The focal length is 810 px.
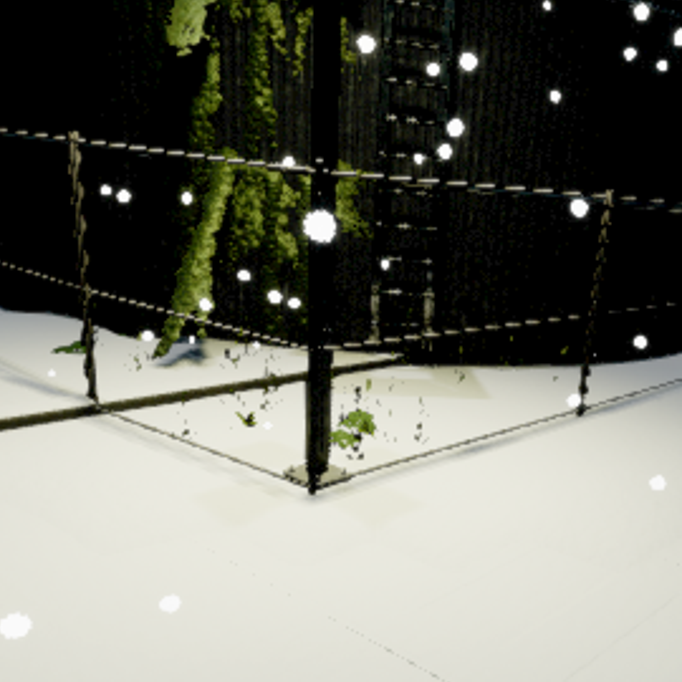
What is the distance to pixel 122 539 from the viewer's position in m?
7.35

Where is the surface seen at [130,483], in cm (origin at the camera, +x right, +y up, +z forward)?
(-198, -147, 844)

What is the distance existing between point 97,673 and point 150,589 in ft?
3.65

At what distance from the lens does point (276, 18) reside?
12.9 metres

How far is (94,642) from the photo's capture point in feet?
19.1

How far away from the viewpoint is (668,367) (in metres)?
14.9

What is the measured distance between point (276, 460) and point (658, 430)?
5410 mm

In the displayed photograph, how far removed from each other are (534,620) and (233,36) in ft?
33.3

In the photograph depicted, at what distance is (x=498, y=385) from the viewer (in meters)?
12.9

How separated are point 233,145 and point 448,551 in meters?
8.39

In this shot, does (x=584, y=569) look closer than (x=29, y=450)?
Yes

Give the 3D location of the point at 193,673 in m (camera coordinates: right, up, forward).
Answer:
(-0.96, -2.24, 5.45)

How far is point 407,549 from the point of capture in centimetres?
722

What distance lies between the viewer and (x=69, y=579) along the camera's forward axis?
672cm

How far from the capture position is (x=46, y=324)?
14.6m

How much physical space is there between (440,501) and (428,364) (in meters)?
5.99

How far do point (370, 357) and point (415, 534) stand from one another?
626cm

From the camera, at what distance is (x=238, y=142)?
13538 mm

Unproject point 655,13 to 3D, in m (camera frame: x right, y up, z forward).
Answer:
(5.34, 5.42, 13.74)
